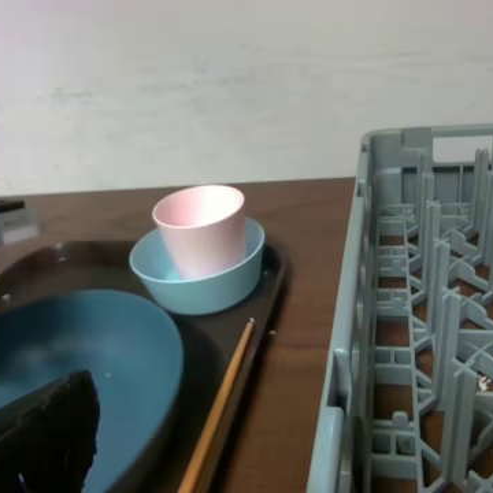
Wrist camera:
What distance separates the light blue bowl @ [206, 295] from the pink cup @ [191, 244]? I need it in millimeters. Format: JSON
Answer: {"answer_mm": 45}
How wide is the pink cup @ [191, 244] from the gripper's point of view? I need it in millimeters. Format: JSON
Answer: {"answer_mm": 67}
